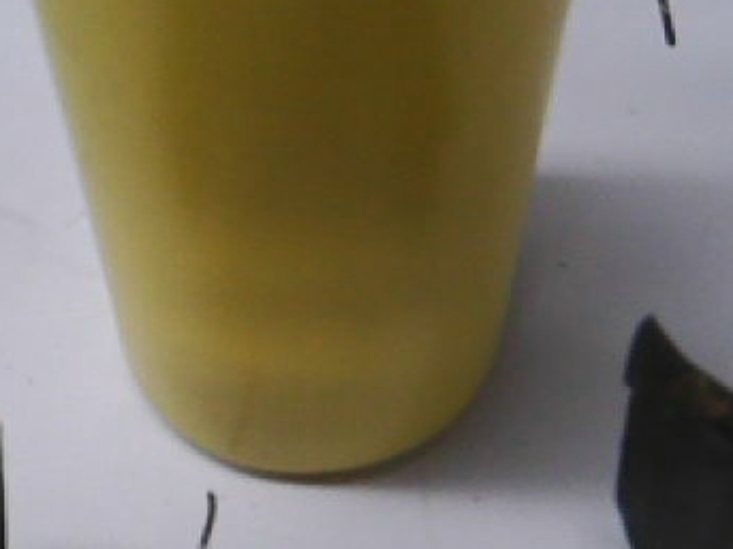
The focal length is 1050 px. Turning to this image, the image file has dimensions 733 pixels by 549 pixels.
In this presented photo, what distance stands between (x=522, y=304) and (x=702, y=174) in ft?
0.157

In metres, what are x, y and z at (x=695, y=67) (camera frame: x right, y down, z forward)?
(0.068, -0.043, 0.220)

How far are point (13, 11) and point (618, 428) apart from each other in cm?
15.4

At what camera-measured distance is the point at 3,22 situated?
0.735ft

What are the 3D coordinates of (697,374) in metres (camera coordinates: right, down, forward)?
(0.033, 0.010, 0.112)

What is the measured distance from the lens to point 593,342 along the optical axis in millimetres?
178

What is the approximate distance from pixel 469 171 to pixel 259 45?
35 mm

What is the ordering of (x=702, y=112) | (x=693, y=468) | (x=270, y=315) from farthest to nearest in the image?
(x=702, y=112) → (x=270, y=315) → (x=693, y=468)

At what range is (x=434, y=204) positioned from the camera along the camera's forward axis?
0.404ft

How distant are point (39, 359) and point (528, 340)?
81 mm

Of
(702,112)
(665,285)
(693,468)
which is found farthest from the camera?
(702,112)

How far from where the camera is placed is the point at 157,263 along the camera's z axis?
13.3 centimetres

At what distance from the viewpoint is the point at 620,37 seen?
0.740 feet

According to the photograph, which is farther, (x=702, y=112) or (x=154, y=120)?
(x=702, y=112)

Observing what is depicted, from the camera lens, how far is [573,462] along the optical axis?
0.542 feet

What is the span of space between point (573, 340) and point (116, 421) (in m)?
0.075

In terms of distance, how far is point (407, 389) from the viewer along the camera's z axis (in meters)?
0.152

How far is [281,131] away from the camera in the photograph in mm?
107

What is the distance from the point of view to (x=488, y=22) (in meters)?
0.105

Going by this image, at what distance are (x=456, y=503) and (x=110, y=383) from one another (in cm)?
5.7

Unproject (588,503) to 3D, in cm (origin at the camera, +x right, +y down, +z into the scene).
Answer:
(3.2, 3.3, 16.2)

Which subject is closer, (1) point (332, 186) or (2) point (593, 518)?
(1) point (332, 186)

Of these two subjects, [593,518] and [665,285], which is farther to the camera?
[665,285]
